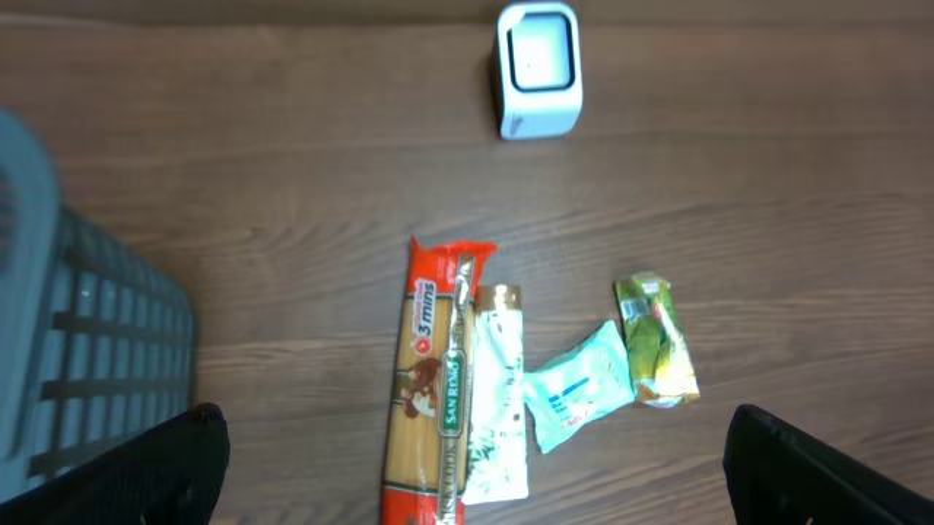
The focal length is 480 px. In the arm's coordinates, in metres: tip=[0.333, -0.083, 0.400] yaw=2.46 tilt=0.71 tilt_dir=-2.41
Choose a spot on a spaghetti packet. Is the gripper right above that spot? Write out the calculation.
Spaghetti packet: pixel (429, 414)
Going straight down, the gripper lands at: (413, 392)
Offset right in the picture ≈ 0.015 m
Offset up in the picture ≈ -0.020 m
Picture right, in the arm's axes = (cos(yaw), sin(yaw)) = (cos(2.46), sin(2.46)) = (-0.777, 0.630)
Picture up, in the arm's axes = (-sin(yaw), cos(yaw)) = (-0.630, -0.777)
Move = offset right × picture right + offset up × picture up = 0.015 × (-0.777, 0.630) + (-0.020) × (-0.630, -0.777) = (0.001, 0.025) m
New position = tip + move = (0.333, -0.083) + (0.001, 0.025) = (0.334, -0.058) m
Distance to move = √(0.001² + 0.025²) = 0.025 m
Lined up (within 0.02 m)? 0.025 ≥ 0.02, so no
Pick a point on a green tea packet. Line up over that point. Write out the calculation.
Green tea packet: pixel (660, 358)
Going straight down, the gripper lands at: (413, 392)
Offset right in the picture ≈ 0.246 m
Offset up in the picture ≈ 0.035 m
Picture right, in the arm's axes = (cos(yaw), sin(yaw)) = (cos(2.46), sin(2.46)) = (-0.777, 0.630)
Picture up, in the arm's axes = (-sin(yaw), cos(yaw)) = (-0.630, -0.777)
Move = offset right × picture right + offset up × picture up = 0.246 × (-0.777, 0.630) + 0.035 × (-0.630, -0.777) = (-0.213, 0.128) m
New position = tip + move = (0.333, -0.083) + (-0.213, 0.128) = (0.120, 0.045) m
Distance to move = √((-0.213)² + 0.128²) = 0.249 m
Lined up before the move (within 0.02 m)? 0.249 ≥ 0.02, so no
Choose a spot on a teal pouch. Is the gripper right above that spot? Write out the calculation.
Teal pouch: pixel (578, 387)
Going straight down, the gripper lands at: (413, 392)
Offset right in the picture ≈ 0.166 m
Offset up in the picture ≈ 0.006 m
Picture right, in the arm's axes = (cos(yaw), sin(yaw)) = (cos(2.46), sin(2.46)) = (-0.777, 0.630)
Picture up, in the arm's axes = (-sin(yaw), cos(yaw)) = (-0.630, -0.777)
Move = offset right × picture right + offset up × picture up = 0.166 × (-0.777, 0.630) + 0.006 × (-0.630, -0.777) = (-0.133, 0.100) m
New position = tip + move = (0.333, -0.083) + (-0.133, 0.100) = (0.200, 0.017) m
Distance to move = √((-0.133)² + 0.100²) = 0.166 m
Lined up (within 0.02 m)? 0.166 ≥ 0.02, so no
